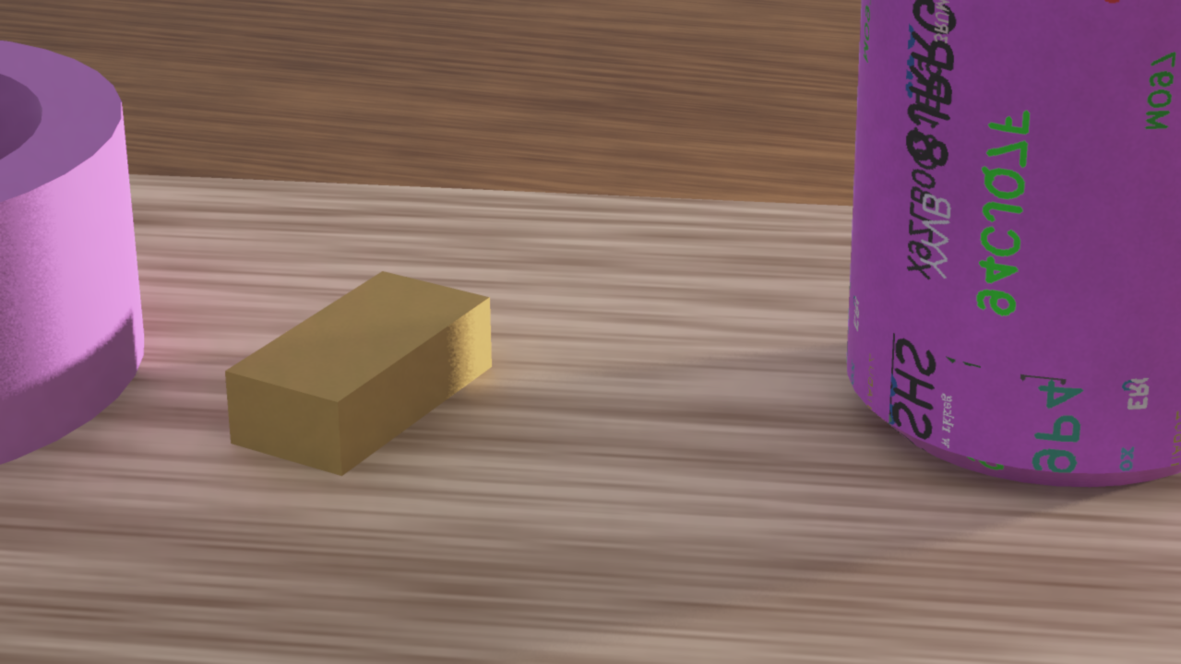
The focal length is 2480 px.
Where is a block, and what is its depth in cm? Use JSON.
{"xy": [358, 372], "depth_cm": 43.5}
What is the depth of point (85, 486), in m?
0.428
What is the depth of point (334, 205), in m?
0.540
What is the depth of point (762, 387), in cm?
46.0
